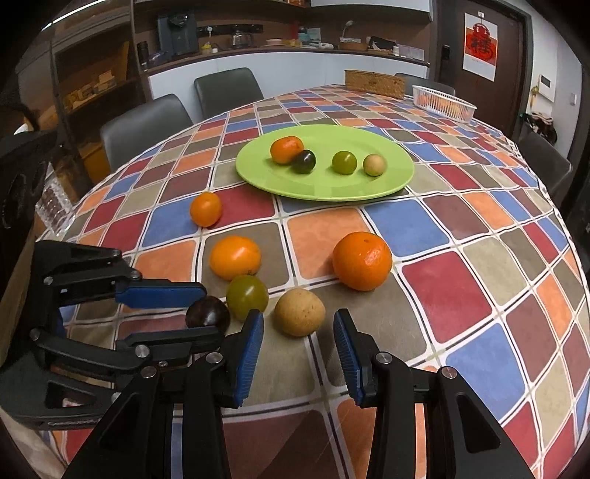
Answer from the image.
> Give me the direct distance from point <161, 280> to the tan round fruit near <299, 313>. (Unit: cm) Digits only. Don't guess: give 'None' if it isn't shown.
8.7
> Would you say point <422, 105> sits under 200 cm away from the camera?
Yes.
> In terms of distance from the camera, does point <292, 156> exceed point <312, 307>?
Yes.
